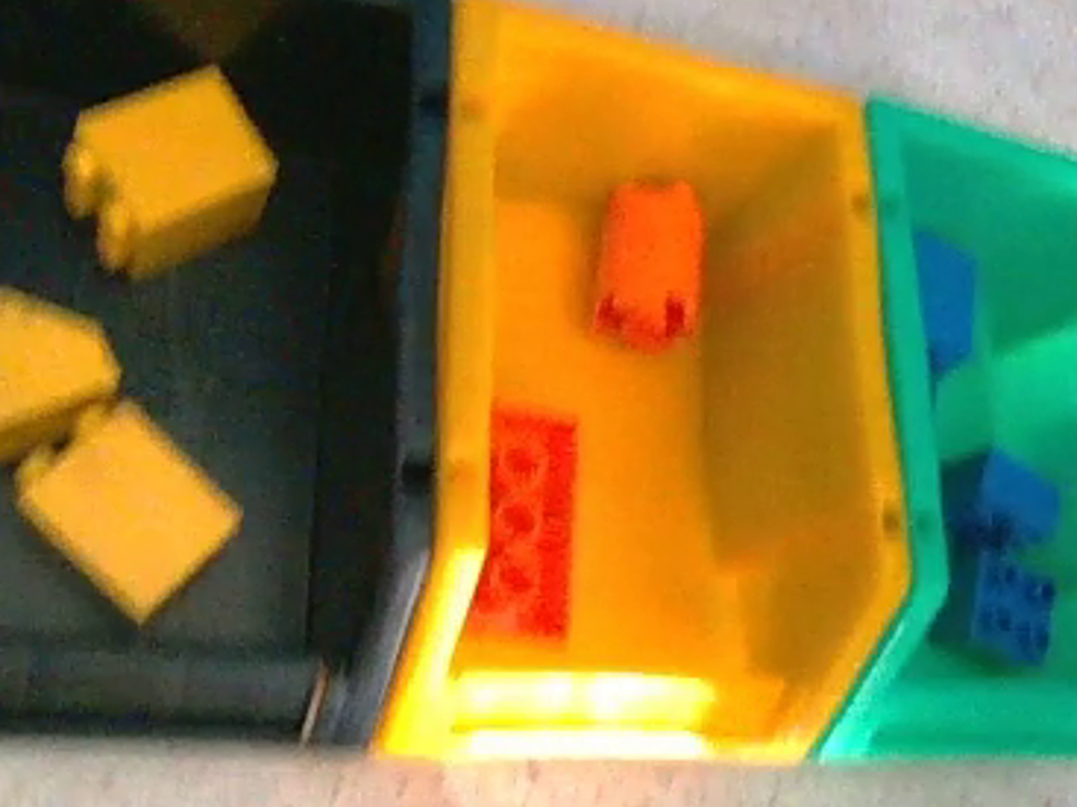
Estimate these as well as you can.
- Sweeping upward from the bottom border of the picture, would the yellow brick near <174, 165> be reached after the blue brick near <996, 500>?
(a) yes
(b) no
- (a)
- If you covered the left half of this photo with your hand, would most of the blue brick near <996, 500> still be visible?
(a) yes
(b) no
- (a)
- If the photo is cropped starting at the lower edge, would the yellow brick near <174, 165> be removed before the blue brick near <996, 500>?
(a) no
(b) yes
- (a)
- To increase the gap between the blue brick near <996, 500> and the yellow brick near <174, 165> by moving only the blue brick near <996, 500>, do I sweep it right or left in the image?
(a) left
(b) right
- (b)
